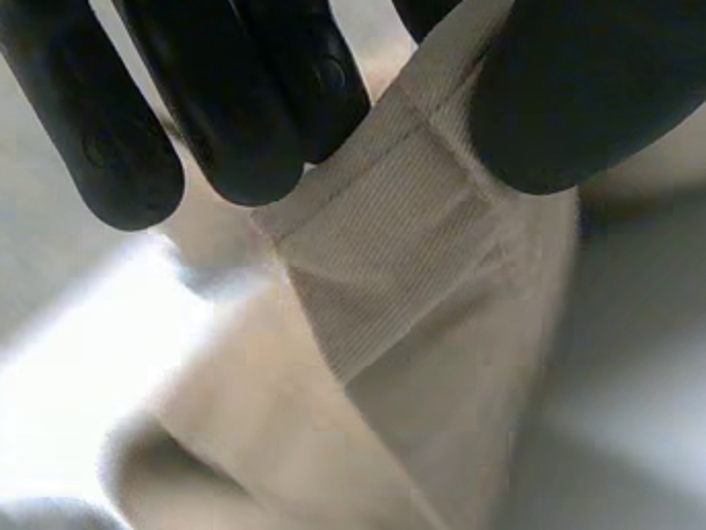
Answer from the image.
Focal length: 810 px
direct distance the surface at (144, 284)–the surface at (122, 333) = 2.7 inches
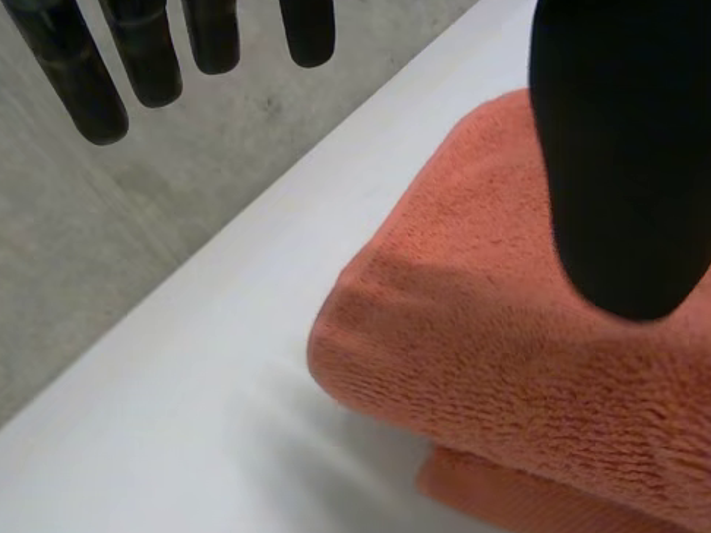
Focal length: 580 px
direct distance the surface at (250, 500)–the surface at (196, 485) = 1.8 inches
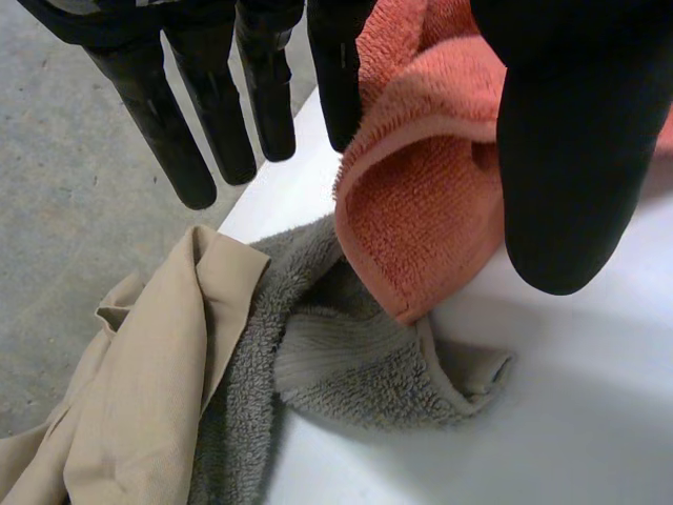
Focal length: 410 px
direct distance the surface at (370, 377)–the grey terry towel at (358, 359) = 0.4 inches
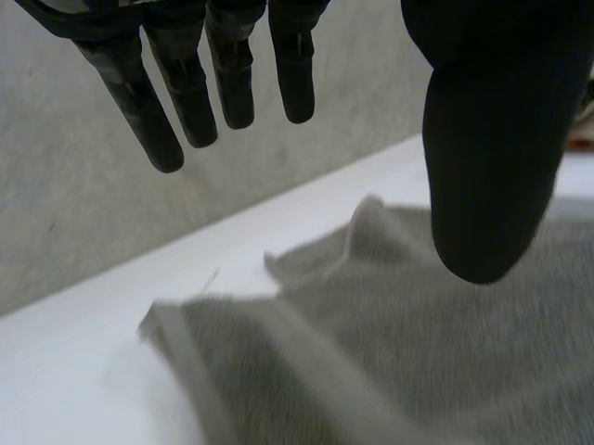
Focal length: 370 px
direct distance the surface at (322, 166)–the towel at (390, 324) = 21.6 inches
